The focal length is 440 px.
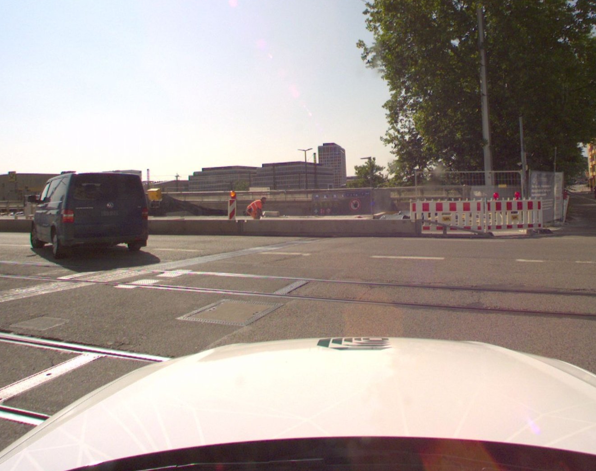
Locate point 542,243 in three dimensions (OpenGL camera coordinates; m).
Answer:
(5.95, -0.22, -10.09)

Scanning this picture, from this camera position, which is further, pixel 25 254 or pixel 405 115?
pixel 405 115

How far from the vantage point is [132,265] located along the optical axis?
917 centimetres

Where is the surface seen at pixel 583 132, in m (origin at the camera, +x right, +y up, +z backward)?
(13.16, 4.60, -18.22)

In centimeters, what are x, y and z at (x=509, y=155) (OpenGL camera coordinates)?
(1160, 422, -2224)

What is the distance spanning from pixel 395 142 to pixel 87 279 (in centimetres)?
2270

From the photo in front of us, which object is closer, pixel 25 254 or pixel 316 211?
pixel 25 254

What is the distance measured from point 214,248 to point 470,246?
20.5ft

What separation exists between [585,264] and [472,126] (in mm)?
20823

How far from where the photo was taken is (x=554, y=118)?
64.8ft

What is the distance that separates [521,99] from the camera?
18858mm

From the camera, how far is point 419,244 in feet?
35.1

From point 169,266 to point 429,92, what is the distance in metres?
17.3

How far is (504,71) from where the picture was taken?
2043 centimetres

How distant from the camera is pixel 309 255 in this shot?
31.6 ft

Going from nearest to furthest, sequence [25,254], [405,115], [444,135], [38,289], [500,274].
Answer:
[500,274] < [38,289] < [25,254] < [444,135] < [405,115]

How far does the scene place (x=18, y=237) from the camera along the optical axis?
17.0m

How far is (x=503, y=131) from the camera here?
70.4 ft

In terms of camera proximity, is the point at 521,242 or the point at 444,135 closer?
the point at 521,242

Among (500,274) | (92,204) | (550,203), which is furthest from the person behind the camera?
(550,203)

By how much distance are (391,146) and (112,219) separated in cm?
2078

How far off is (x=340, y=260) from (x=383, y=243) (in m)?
2.65

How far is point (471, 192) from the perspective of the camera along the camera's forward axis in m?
21.0
